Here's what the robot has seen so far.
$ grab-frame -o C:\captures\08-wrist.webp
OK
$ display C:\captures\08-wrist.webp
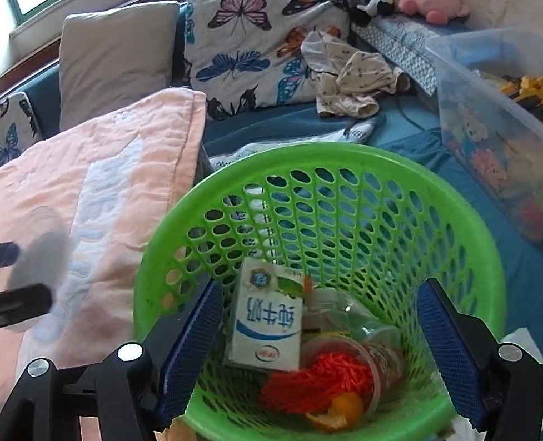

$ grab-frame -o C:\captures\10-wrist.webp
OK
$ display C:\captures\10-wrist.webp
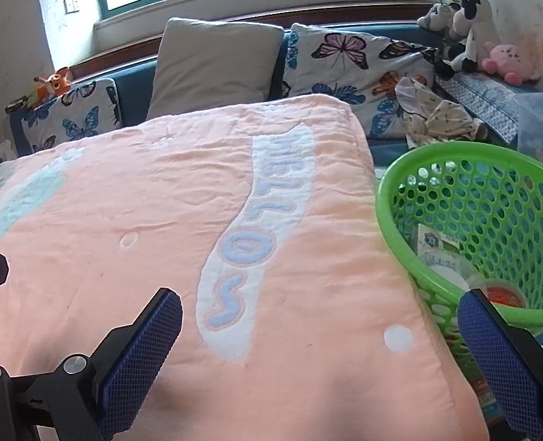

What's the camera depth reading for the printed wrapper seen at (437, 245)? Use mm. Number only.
379

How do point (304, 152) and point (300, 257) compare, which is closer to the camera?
point (300, 257)

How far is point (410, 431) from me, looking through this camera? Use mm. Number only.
166

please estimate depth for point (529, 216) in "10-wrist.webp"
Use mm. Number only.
362

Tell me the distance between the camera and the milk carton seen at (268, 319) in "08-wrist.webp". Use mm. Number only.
312

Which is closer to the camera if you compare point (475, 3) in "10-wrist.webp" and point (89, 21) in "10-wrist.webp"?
point (475, 3) in "10-wrist.webp"

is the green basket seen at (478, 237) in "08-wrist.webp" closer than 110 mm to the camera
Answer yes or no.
No.

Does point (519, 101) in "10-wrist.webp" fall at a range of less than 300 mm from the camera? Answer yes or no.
No.

